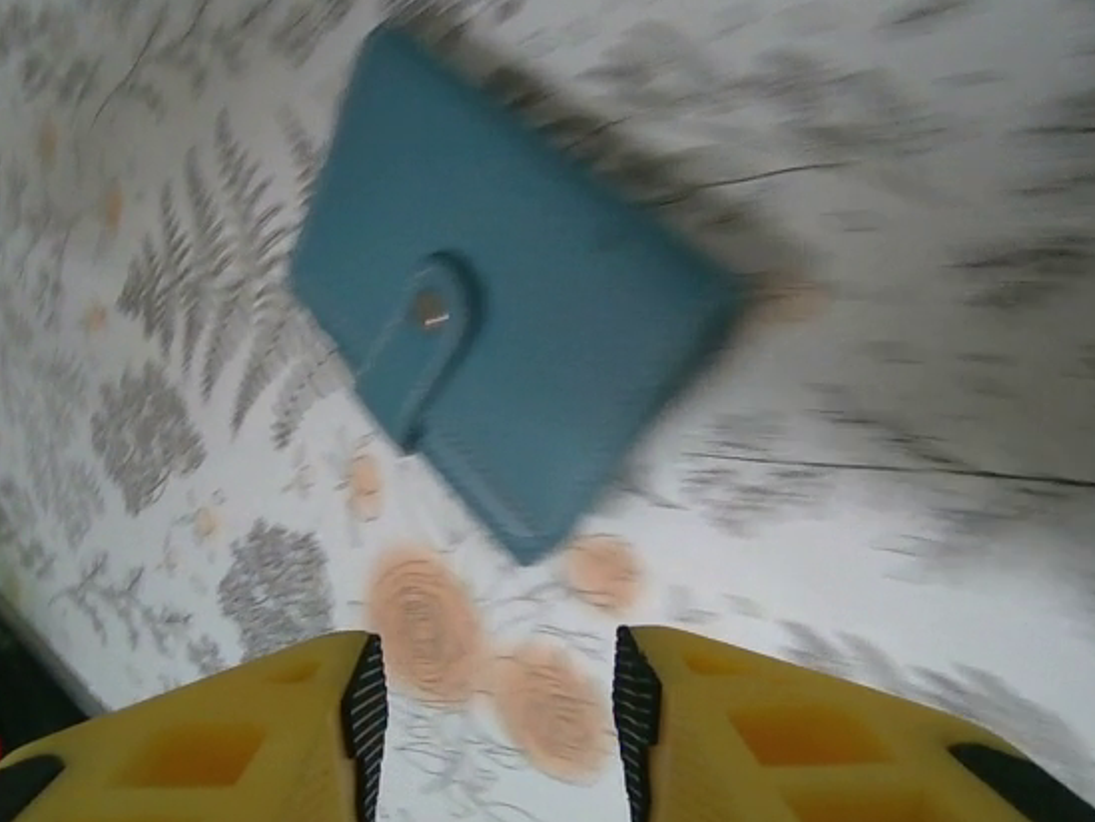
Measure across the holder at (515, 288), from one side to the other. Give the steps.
Actual size ≈ 7.4 cm
Opposite edges: (369, 409), (572, 157)
Size in pixels = √((572 − 369)² + (409 − 157)²) = 324 px
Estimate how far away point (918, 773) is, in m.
0.059
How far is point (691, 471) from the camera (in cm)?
15.5
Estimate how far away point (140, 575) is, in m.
0.286
